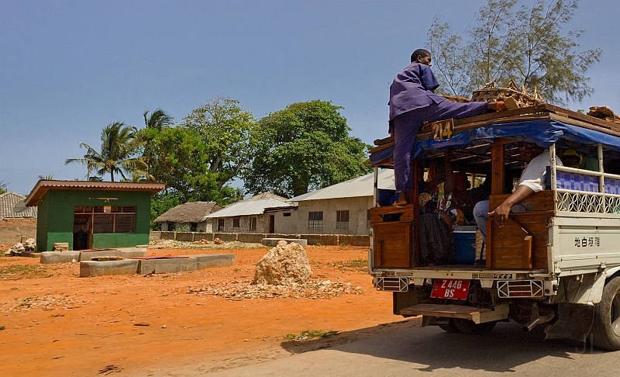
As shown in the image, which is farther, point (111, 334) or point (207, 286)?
point (207, 286)

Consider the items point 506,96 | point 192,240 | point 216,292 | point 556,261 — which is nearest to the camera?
point 556,261

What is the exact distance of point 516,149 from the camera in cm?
700

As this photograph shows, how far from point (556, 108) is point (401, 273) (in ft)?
8.19

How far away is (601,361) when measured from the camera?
18.6 feet

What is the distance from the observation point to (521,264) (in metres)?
5.47

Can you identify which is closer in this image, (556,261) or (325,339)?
(556,261)

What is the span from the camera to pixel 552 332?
593 centimetres

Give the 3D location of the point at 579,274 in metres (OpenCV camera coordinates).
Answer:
(2.82, 0.90, 5.70)

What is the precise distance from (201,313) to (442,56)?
20.0m

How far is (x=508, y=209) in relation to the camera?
5547 mm

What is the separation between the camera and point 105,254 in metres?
22.0

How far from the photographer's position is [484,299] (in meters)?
5.91

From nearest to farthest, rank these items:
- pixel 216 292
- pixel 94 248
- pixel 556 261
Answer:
pixel 556 261
pixel 216 292
pixel 94 248

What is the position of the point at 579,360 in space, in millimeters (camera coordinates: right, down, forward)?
(2865, 1826, 5793)

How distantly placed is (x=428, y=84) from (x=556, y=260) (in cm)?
259

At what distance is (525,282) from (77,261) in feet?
66.0

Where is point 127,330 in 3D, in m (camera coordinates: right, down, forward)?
(-2.81, 2.18, 8.38)

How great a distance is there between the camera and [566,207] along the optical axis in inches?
219

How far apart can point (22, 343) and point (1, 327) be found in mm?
1380

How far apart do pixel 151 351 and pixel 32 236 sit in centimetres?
3608

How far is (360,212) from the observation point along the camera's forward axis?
33094 millimetres

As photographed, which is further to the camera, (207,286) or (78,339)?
(207,286)
